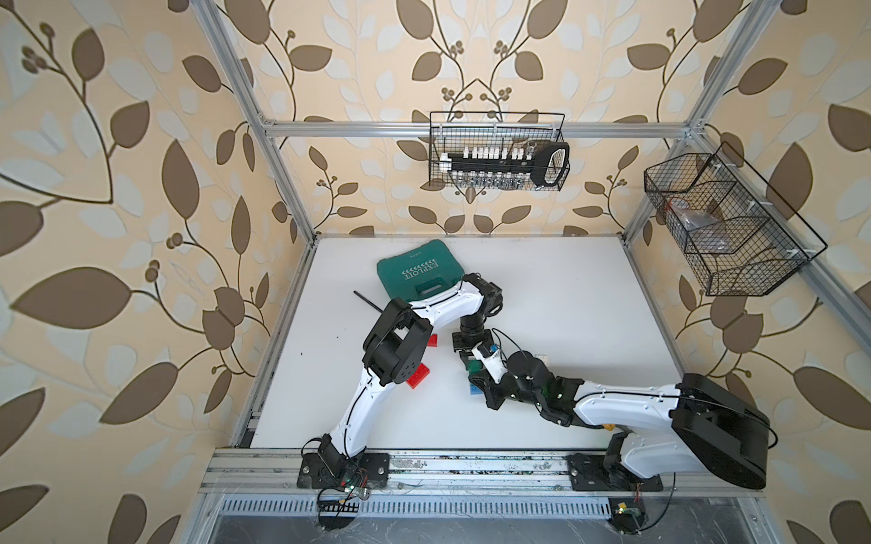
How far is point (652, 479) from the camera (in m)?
0.740
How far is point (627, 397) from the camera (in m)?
0.531
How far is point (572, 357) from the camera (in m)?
0.915
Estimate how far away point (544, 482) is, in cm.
74.4
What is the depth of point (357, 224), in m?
1.229
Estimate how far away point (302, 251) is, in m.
1.251
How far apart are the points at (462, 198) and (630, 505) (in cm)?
92.5
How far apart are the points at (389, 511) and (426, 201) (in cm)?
86.3
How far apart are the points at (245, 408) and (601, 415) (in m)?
0.883
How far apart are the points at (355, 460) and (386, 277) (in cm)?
53.8
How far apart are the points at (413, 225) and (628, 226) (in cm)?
78.6
